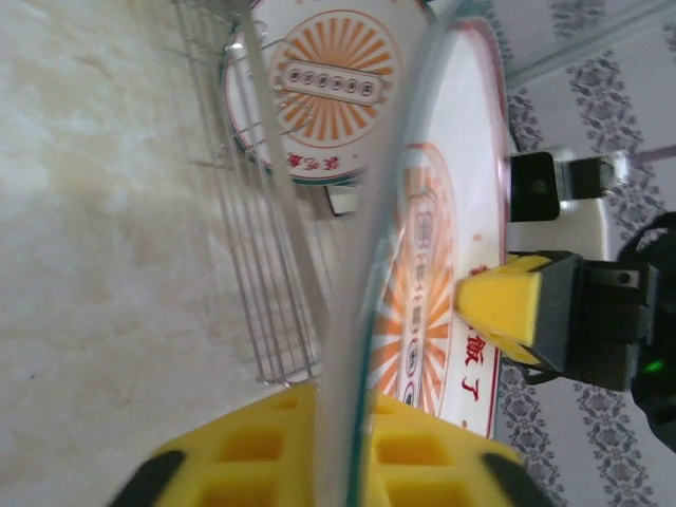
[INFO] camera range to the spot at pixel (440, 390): 17 centimetres.
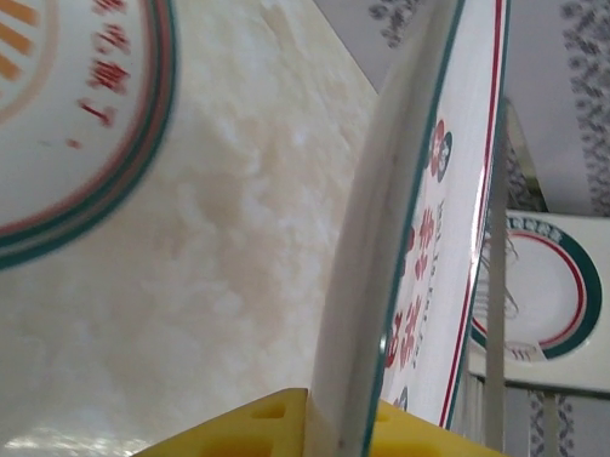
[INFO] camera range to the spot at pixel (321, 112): 38 centimetres.
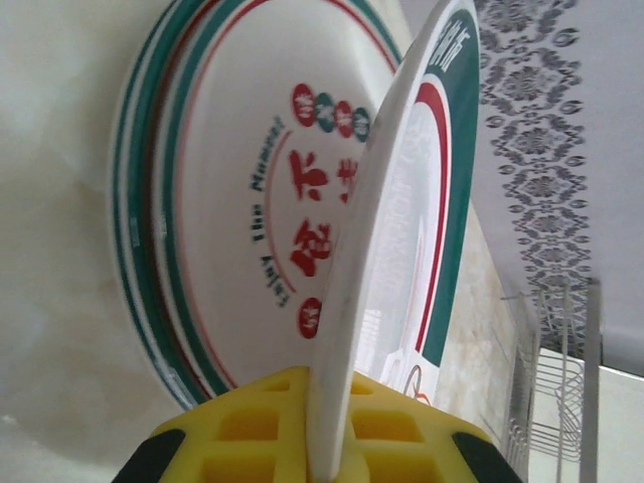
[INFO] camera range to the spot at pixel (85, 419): 11 centimetres.
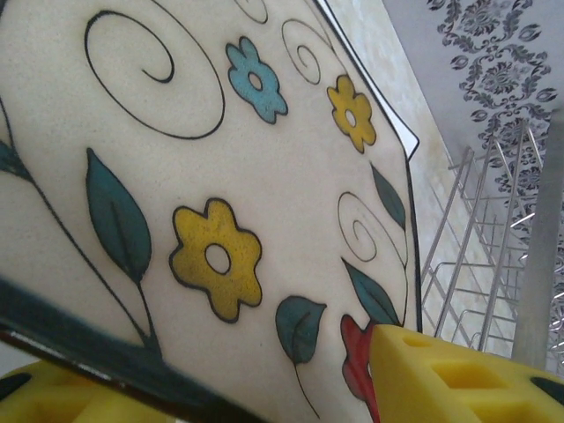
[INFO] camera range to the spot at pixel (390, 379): 8 centimetres.
